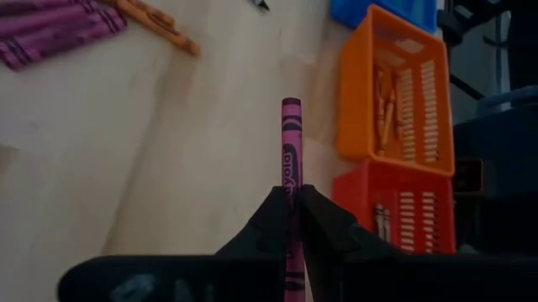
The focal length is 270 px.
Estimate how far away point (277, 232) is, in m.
0.067
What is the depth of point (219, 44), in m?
0.247
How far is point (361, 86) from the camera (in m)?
0.251
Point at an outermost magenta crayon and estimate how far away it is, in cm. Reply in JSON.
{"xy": [292, 110], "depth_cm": 11.3}
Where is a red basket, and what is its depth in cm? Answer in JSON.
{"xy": [412, 192], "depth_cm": 29.0}
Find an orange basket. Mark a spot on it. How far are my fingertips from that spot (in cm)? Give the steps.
Where the fingertips would meet: pixel (296, 201), depth ~ 11.0 cm
Orange basket: pixel (387, 43), depth ~ 30.0 cm
Forward = object depth - fingertip depth = 30.0 - 11.0 = 19.0 cm
Right of the fingertips ~ 11.9 cm
Down from the fingertips ~ -14.1 cm
Distance = sqrt(forward**2 + right**2 + down**2) = sqrt(19.0**2 + 11.9**2 + (-14.1)**2) = 26.5 cm
